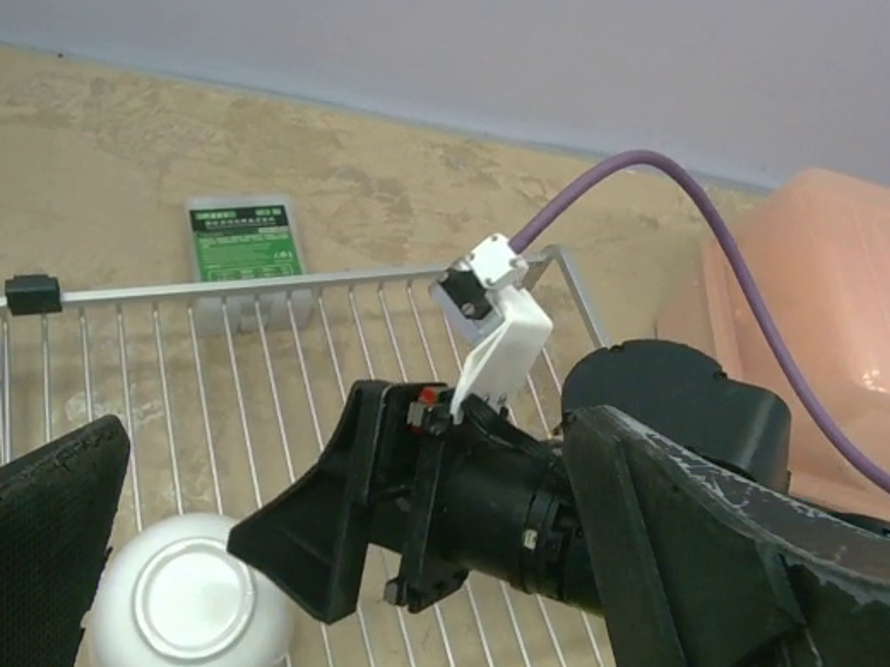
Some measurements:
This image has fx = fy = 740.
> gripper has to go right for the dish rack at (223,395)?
no
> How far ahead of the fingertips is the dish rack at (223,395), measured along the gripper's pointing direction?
227 mm
